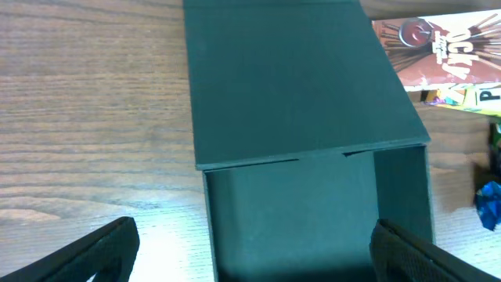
horizontal and vertical end effector correction for the brown snack box located at (442, 48) (inches; positive means left and down) = (-8.4, -1.7)
gripper advance needed to reach the brown snack box located at (442, 48) (inches) = 9.0
